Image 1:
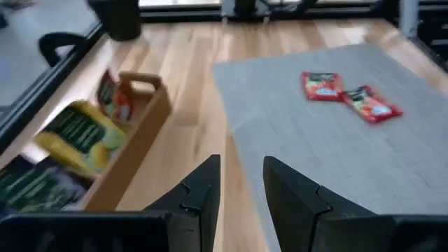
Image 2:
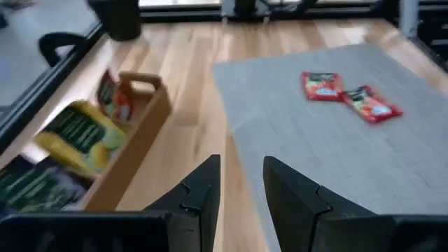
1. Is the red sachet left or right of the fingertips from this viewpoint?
right
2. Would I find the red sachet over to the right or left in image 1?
right
